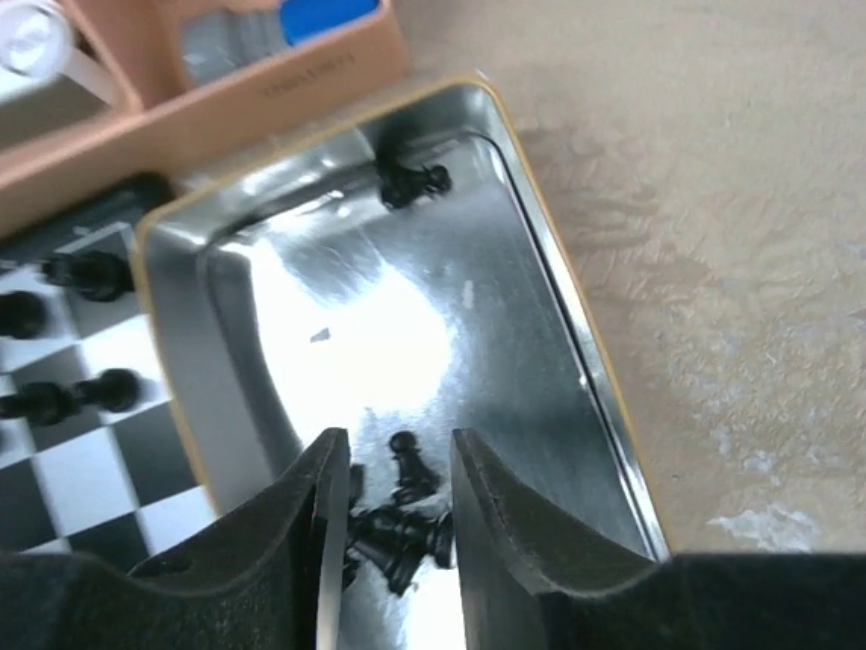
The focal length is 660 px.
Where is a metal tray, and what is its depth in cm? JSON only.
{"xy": [355, 317], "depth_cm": 23.0}
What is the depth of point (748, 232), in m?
0.21
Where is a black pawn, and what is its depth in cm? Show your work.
Pixel: (93, 273)
Opposite edges: (84, 253), (89, 301)
Apparent size = sqrt((89 - 84)^2 + (301 - 253)^2) = 48 px
True size ≈ 1.6 cm
Depth = focal length * true size / apparent size = 660 * 1.6 / 48 = 22.0 cm
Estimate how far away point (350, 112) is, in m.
0.23
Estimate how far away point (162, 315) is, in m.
0.20
